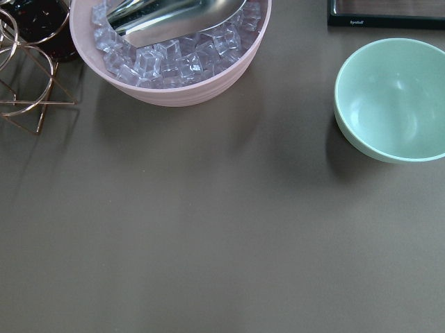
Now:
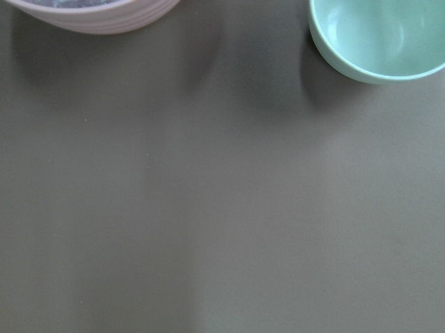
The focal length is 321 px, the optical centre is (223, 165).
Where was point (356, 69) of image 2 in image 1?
[372, 149]
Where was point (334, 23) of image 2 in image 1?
[356, 111]
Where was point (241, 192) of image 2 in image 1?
[267, 246]
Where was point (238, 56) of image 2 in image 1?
[274, 131]
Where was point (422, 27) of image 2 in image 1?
[433, 119]
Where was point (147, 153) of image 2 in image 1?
[189, 203]
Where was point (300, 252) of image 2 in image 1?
[317, 309]
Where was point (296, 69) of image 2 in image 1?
[322, 145]
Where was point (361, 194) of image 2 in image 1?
[377, 260]
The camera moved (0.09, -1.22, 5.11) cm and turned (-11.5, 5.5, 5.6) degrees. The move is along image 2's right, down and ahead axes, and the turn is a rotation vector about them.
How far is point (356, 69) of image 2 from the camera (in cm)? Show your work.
Same point in image 1: (372, 149)
Lens distortion: small
With the camera's turn undone = (372, 149) rotated by (11.5, -5.5, -5.6) degrees = (335, 72)
Disparity in x = 335 - 356 = -21 px
Pixels from centre = 335 - 223 = 112 px
Depth = (focal length * move right - pixels from centre * move ahead) / disparity = (321 * 0.09 - 112 * 5.11) / (-21) = (28.89 - 572.32) / (-21) = -543.43 / (-21) = 25.9 cm
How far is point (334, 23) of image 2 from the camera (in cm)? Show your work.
Same point in image 1: (356, 111)
Lens distortion: small
With the camera's turn undone = (356, 111) rotated by (11.5, -5.5, -5.6) degrees = (319, 33)
Disparity in x = 319 - 334 = -15 px
Pixels from centre = 319 - 223 = 96 px
Depth = (focal length * move right - pixels from centre * move ahead) / disparity = (321 * 0.09 - 96 * 5.11) / (-15) = (28.89 - 490.56) / (-15) = -461.67 / (-15) = 30.8 cm
